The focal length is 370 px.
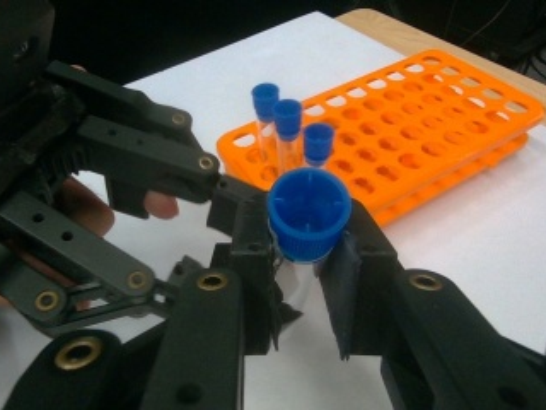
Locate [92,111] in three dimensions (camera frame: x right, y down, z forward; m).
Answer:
(-0.072, -0.037, 0.145)

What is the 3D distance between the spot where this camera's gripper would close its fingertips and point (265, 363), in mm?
151

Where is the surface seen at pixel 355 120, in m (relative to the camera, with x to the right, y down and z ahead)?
(0.067, -0.068, 0.302)

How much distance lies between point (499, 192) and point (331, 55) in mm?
257

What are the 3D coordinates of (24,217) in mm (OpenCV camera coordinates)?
(-75, 4, 108)

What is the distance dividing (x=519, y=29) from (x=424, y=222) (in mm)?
1439

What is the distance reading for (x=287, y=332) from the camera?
0.241 meters

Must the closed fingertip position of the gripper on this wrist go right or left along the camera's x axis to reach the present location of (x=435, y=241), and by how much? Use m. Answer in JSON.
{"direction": "right", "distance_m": 0.117}

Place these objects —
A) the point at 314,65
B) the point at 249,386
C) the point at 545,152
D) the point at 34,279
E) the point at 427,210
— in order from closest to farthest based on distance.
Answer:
the point at 34,279, the point at 249,386, the point at 427,210, the point at 545,152, the point at 314,65

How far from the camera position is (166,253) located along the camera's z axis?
28.8cm

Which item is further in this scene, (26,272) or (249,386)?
(249,386)

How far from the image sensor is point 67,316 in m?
0.104

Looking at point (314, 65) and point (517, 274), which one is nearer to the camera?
point (517, 274)

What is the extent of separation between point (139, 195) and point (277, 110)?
0.281 ft

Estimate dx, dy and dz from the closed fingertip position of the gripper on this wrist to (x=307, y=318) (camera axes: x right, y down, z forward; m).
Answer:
(0.018, 0.069, 0.136)

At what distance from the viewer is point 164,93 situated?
43.2cm

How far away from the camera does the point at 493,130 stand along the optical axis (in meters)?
0.286

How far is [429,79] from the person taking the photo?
1.121ft

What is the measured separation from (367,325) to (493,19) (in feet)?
5.172

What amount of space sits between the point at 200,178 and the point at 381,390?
0.170m

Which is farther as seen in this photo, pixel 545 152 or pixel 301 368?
pixel 545 152

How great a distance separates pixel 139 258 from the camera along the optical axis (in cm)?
28.7

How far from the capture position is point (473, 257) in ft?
0.892

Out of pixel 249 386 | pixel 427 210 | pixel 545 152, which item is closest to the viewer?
pixel 249 386

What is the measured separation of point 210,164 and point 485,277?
0.220m

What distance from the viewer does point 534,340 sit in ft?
0.763

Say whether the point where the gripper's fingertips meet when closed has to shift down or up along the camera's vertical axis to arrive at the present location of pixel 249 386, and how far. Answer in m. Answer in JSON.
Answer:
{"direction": "down", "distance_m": 0.103}
